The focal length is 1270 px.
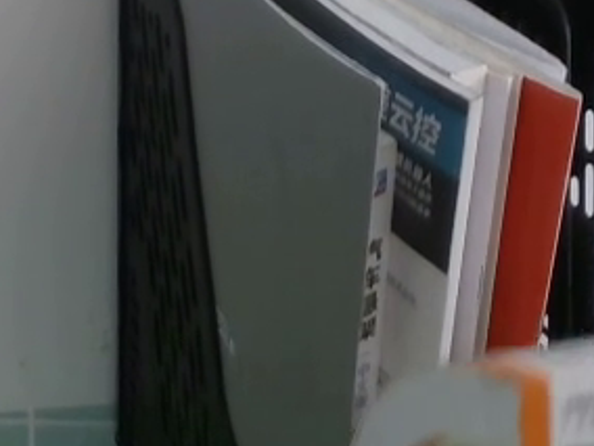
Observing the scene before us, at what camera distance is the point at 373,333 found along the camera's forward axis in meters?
0.390

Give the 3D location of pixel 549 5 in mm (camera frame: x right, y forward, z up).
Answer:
(109, 567, 94)

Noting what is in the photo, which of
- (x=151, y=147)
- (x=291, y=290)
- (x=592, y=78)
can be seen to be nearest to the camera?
(x=291, y=290)

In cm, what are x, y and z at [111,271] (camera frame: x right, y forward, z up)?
(-9.4, 64.1, -2.4)

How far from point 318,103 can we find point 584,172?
0.342m

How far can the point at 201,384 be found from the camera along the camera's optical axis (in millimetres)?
522

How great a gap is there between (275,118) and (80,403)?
0.314 metres

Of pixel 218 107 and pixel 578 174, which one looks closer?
pixel 218 107

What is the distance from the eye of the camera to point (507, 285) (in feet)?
1.257

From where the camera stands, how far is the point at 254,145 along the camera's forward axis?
1.408 feet

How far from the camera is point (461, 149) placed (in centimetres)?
34.2

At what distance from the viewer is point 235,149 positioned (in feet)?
1.467

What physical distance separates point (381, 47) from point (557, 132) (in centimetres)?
5.4

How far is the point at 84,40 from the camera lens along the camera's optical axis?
22.90 inches

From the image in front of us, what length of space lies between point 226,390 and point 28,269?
172 millimetres

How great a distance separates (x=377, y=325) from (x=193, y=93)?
0.445 ft

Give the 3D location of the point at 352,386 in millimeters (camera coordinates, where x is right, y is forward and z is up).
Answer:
(17, 394, -51)

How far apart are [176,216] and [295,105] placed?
144 millimetres

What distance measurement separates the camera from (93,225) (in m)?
0.626

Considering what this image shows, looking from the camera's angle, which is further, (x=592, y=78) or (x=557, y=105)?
(x=592, y=78)

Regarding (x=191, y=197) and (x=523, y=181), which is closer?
(x=523, y=181)

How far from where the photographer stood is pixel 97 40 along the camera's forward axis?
583 millimetres

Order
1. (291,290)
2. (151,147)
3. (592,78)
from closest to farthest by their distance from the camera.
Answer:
1. (291,290)
2. (151,147)
3. (592,78)
